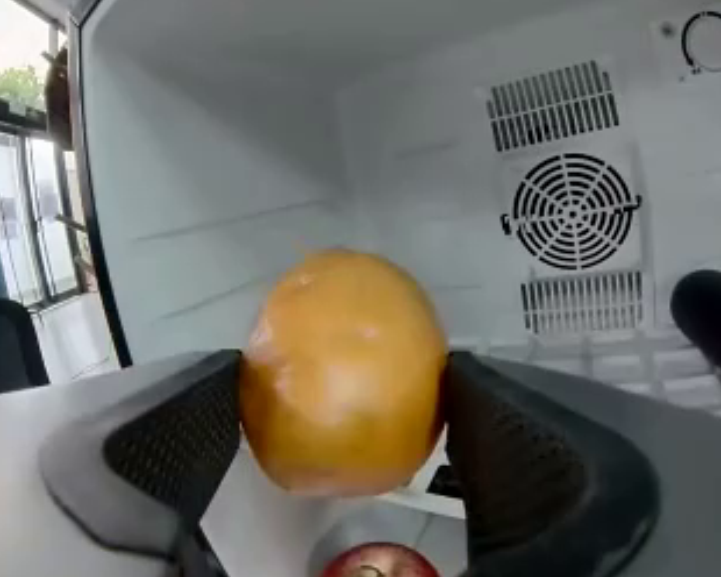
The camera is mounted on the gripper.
Query: Need the farther of the orange fruit @ 343,368 and the spot at 45,261 from the camera.
Result: I'd go with the spot at 45,261.
Query: depth from camera for the spot at 552,443
Result: The spot at 552,443 sits about 0.060m away.
Query: How far is the spot at 31,177 to the orange fruit @ 343,368?
Result: They're about 5.489m apart.
Query: how far the spot at 550,5 from the spot at 554,399
Result: Straight line: 0.236m.
